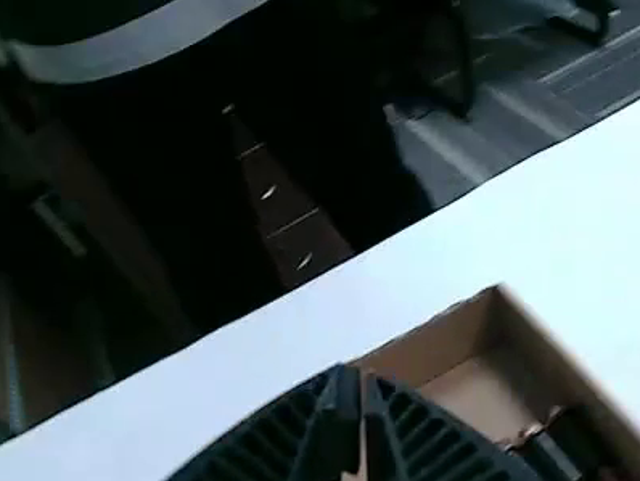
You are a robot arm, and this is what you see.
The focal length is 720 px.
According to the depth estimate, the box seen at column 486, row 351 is 0.486 m from the camera.
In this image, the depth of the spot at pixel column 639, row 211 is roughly 0.540 m.
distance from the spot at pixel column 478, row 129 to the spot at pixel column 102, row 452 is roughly 1.743 m
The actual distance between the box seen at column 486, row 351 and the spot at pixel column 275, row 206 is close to 1.288 m.
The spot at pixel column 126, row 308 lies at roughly 2.108 m from the camera.
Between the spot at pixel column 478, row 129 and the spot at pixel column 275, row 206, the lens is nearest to the spot at pixel column 275, row 206.
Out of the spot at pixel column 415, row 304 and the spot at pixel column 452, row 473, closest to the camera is the spot at pixel column 452, row 473.
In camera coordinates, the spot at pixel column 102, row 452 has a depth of 0.543 m.
